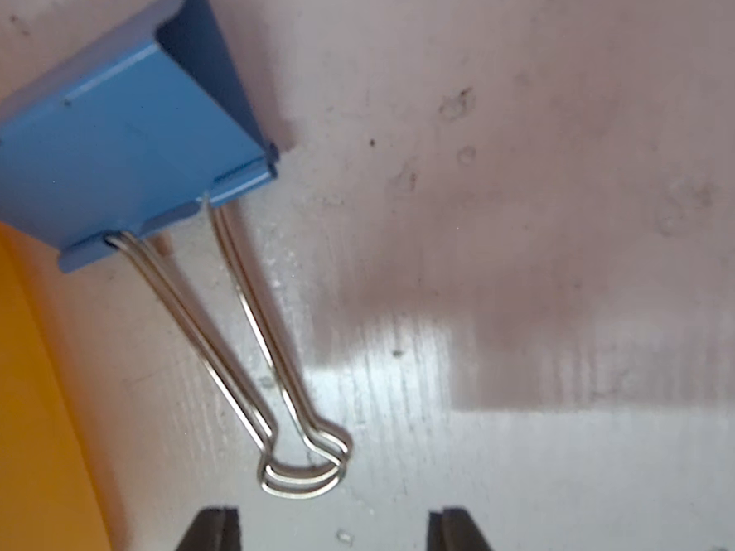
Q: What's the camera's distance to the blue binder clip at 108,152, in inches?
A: About 3.6in.
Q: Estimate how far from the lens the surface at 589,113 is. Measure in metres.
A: I'd say 0.089m.
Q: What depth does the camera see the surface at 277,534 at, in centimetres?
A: Roughly 14.0cm.
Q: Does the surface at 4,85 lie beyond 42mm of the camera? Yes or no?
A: Yes.
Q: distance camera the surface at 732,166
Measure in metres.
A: 0.089m from the camera.
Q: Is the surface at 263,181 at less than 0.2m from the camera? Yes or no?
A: Yes.
